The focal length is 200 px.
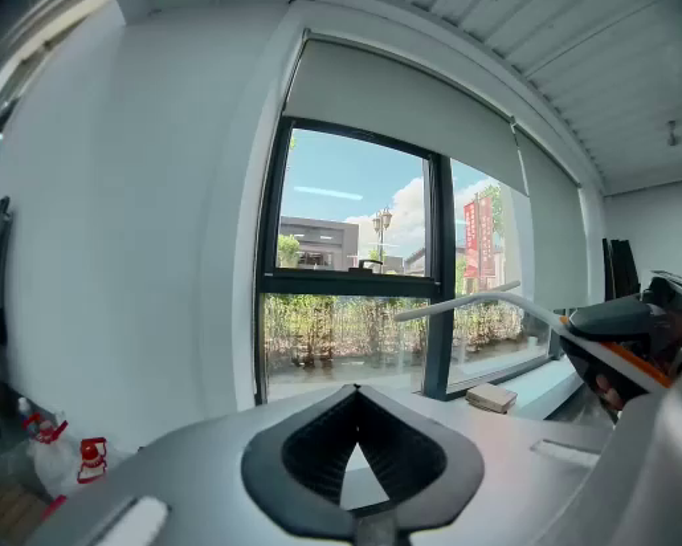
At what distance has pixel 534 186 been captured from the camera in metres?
1.162

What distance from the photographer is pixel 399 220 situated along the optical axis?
97.2 centimetres

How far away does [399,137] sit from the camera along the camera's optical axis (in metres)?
0.861

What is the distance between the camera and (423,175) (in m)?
1.022

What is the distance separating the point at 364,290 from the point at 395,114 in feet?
3.007

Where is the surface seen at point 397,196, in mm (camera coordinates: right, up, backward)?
(288, 397, -979)

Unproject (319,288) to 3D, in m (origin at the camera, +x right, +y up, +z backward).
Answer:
(-0.086, -0.061, -0.807)

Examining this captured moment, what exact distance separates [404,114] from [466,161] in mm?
438

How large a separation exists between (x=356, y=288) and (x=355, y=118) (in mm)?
791

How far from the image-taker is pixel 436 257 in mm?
943

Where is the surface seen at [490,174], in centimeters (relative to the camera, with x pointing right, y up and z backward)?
(91.8, 63.9, -100.1)

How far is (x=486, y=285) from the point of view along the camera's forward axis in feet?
3.310

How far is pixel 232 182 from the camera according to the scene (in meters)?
0.505

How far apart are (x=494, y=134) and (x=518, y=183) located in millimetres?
401

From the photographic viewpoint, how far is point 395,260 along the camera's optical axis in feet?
3.126

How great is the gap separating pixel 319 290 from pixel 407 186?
716mm

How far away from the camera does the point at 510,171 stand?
1065 millimetres

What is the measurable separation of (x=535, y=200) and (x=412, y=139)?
1.227 meters
